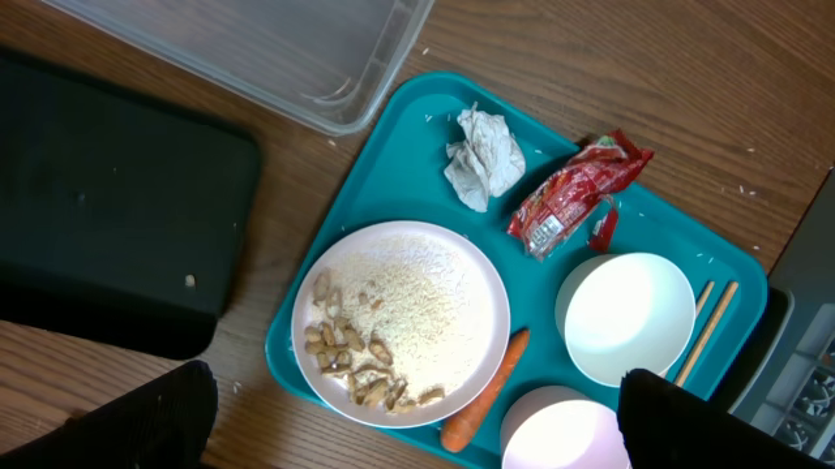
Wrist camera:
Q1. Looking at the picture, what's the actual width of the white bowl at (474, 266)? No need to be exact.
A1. around 186 mm

